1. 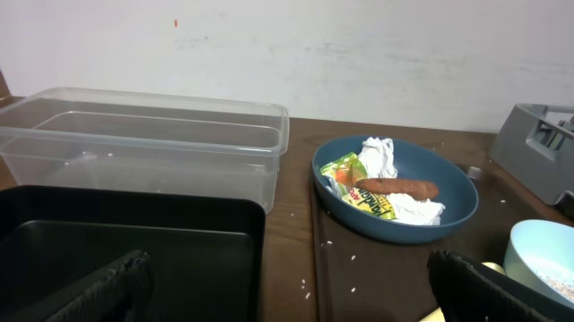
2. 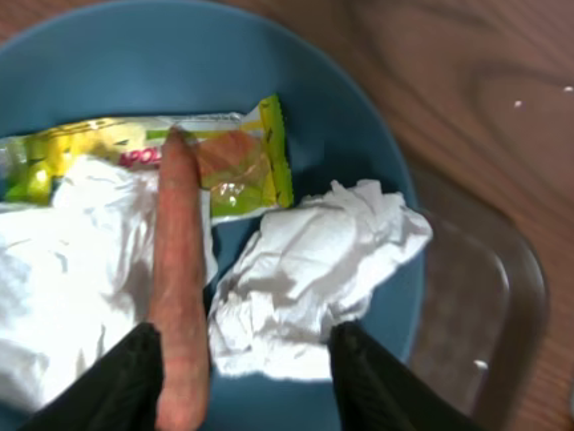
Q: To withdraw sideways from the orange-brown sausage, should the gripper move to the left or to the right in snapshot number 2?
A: right
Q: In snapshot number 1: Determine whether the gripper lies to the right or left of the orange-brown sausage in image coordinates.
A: left
